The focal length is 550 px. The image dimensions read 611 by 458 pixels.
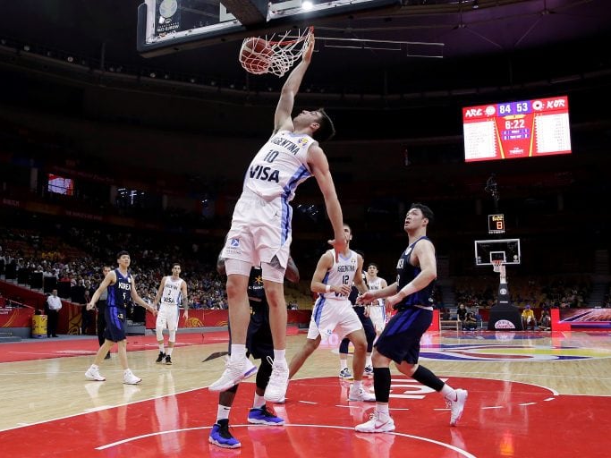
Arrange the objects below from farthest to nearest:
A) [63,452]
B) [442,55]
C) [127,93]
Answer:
[127,93]
[442,55]
[63,452]

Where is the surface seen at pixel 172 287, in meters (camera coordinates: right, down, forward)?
(-2.86, 1.26, 11.76)

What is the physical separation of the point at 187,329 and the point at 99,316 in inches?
417

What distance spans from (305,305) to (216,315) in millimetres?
12079

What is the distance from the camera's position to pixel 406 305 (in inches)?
190

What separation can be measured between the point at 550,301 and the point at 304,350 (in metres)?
29.1

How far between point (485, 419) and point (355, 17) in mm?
4146

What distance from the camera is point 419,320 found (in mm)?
4762

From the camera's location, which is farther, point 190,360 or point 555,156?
point 555,156

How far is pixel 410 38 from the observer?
89.7 ft

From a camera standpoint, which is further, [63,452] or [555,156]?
[555,156]

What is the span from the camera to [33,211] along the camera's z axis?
2877 centimetres

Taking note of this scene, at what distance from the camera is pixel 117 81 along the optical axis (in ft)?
94.4

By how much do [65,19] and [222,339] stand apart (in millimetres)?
17048

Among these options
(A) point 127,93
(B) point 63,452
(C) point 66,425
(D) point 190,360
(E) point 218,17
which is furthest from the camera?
(A) point 127,93

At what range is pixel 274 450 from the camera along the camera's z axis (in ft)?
12.1

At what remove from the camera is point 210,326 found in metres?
22.9

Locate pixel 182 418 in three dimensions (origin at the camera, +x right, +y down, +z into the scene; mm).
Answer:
(-1121, 1718, 4975)

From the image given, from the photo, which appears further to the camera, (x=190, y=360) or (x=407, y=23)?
(x=407, y=23)

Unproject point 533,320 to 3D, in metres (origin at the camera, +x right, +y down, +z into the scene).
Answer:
(9.77, 3.93, 23.24)

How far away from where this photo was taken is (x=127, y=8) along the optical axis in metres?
24.0

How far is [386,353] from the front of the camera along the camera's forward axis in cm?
467

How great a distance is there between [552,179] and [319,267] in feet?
105
